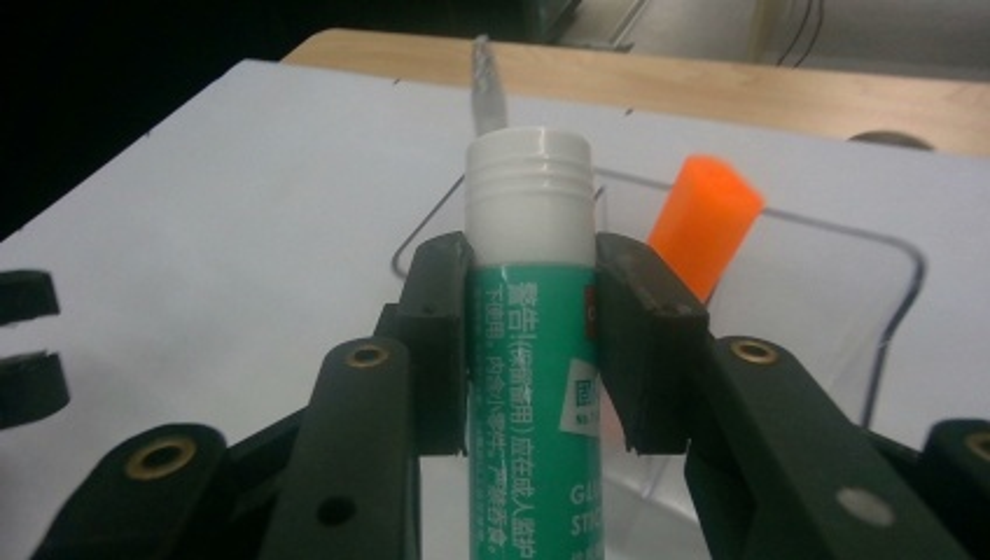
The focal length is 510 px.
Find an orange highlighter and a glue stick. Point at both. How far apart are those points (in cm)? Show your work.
Orange highlighter: pixel (703, 220), depth ≈ 12.8 cm
Glue stick: pixel (528, 290), depth ≈ 9.0 cm
Difference across the image ≈ 5.0 cm
Depth difference = 12.8 - 9.0 = 3.8 cm
Total distance = sqrt(difference across the image^2 + depth difference^2) = sqrt(5.0^2 + 3.8^2) = 6.3 cm
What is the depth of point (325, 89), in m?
0.444
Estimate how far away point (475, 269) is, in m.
0.096
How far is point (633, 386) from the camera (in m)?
0.079
